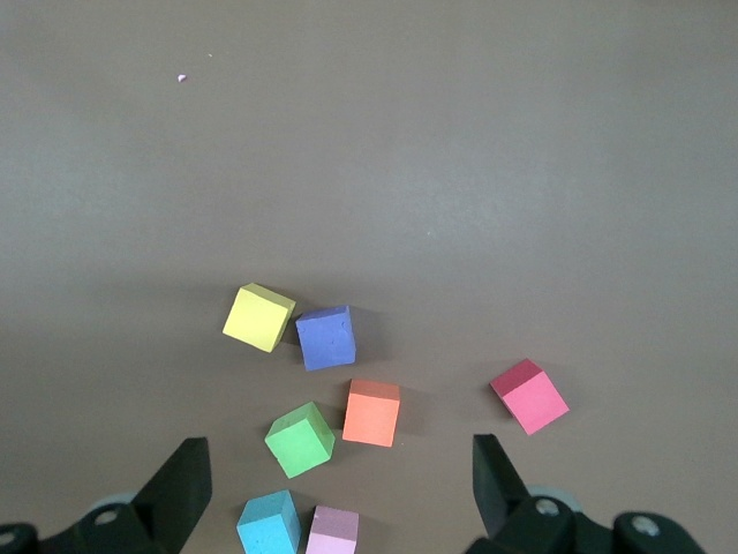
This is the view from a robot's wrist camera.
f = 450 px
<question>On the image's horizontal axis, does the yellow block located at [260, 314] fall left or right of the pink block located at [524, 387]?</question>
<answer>left</answer>
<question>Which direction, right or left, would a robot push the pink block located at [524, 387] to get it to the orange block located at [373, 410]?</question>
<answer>left</answer>
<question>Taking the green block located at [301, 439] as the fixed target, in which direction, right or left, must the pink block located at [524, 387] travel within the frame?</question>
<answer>left</answer>
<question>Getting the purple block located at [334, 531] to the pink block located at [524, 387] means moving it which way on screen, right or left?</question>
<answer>right</answer>
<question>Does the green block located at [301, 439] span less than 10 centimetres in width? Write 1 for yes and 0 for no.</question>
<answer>1</answer>
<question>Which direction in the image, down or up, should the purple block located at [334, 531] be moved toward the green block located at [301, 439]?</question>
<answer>up</answer>
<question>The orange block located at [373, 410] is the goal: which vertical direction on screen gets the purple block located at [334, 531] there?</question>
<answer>up</answer>
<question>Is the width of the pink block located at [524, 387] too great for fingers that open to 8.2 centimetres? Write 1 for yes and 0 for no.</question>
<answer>0</answer>
